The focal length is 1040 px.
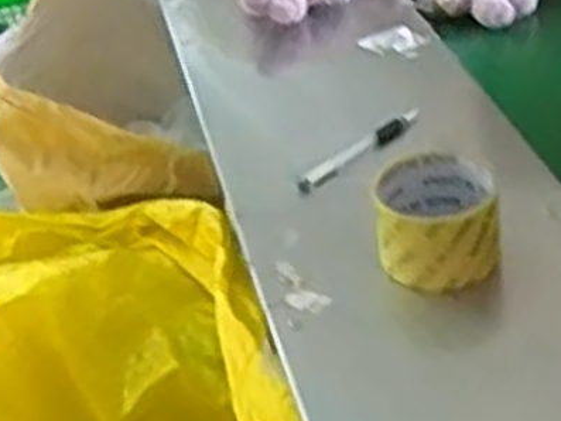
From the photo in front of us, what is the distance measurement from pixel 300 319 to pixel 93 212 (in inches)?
19.93

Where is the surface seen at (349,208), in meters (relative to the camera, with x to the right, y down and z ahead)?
(0.054, -0.002, 0.803)

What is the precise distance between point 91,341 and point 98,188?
0.304 meters

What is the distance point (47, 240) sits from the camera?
1.097m

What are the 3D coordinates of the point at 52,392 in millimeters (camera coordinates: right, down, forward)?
(-183, 147, 858)

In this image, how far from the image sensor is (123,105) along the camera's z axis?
1.669m

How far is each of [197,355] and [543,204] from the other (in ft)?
1.135

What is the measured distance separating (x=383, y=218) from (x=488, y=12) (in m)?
0.409

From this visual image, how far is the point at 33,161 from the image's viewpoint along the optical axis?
3.758 feet

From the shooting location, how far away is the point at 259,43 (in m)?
1.084

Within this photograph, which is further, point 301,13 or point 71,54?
point 71,54

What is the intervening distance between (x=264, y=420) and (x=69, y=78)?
991 millimetres

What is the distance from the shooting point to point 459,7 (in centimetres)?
104.3

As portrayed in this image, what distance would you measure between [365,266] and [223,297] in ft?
0.497

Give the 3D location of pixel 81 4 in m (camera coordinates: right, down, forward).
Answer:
(-0.259, -0.269, 1.394)

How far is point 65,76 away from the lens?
159.5cm

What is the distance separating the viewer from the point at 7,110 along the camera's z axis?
114.6 cm

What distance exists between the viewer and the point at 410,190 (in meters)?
0.726

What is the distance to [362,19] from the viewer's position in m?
1.081
